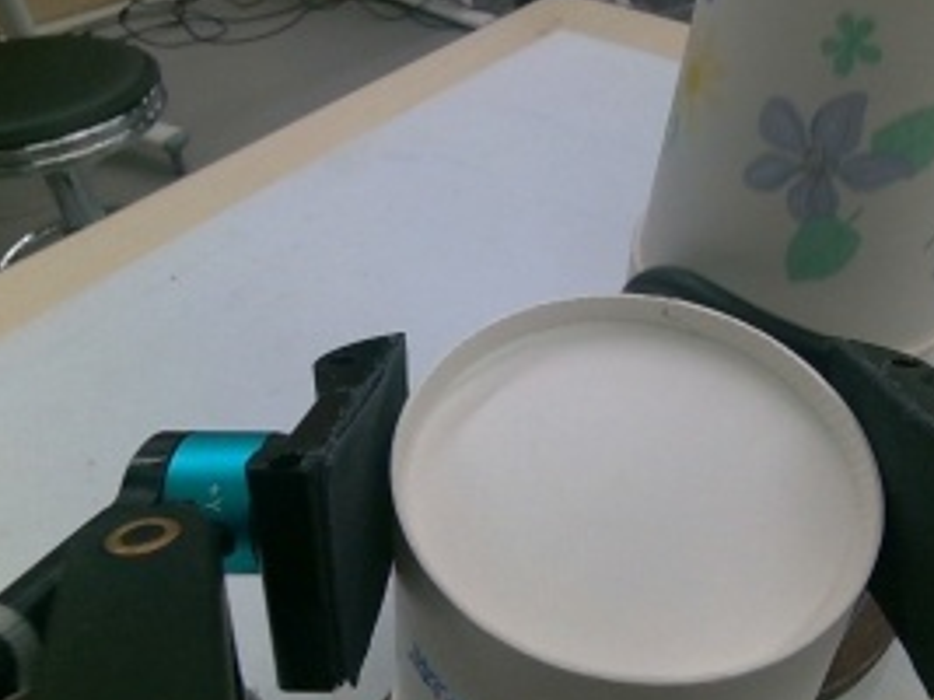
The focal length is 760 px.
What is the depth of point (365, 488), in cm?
8.4
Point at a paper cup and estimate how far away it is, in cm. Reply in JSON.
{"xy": [634, 481], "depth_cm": 8.6}
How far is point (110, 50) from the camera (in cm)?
100.9
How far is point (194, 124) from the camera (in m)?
1.749
